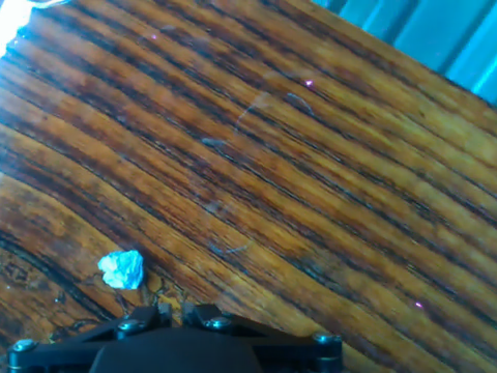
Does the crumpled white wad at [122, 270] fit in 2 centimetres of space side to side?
No
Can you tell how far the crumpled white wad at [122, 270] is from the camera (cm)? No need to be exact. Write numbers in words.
Thirty-four centimetres
